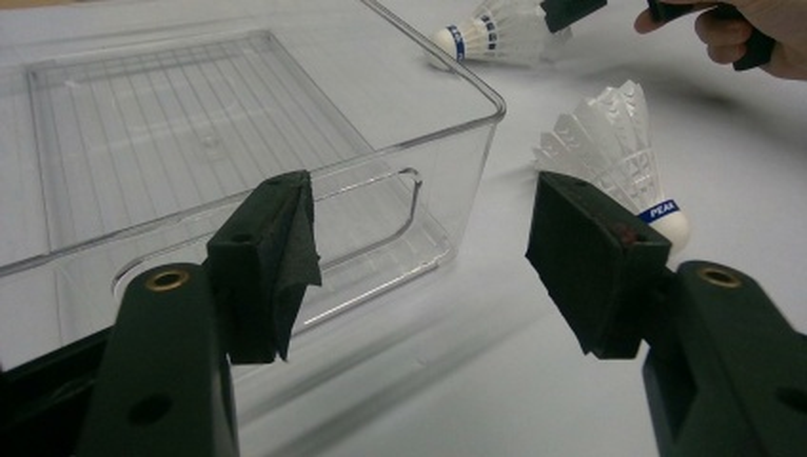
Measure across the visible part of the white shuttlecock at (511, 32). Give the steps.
Physical size ≈ 10.2 cm
Edge pixels: (438, 32), (570, 32)
Size in pixels = 570 − 438 = 132 px
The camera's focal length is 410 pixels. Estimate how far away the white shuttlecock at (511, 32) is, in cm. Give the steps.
Distance = focal length × physical size ÷ size in pixels = 410 × 10.2 ÷ 132 = 31.7 cm
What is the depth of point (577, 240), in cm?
8.9
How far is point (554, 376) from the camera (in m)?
0.160
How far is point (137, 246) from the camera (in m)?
0.092
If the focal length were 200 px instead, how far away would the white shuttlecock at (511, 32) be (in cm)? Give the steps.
Distance = focal length × physical size ÷ size in pixels = 200 × 10.2 ÷ 132 = 15.5 cm
